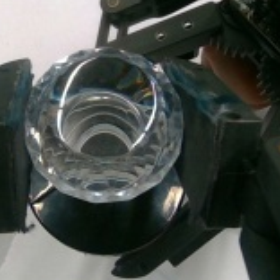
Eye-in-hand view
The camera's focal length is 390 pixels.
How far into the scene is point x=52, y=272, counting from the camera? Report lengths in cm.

19.8 cm

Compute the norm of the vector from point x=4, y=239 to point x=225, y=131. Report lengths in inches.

6.2 in

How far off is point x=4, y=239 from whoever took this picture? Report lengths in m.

0.200 m

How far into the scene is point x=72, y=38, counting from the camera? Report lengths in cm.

29.9 cm

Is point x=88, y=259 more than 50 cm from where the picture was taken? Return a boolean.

false

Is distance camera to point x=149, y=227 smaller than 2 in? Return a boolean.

false

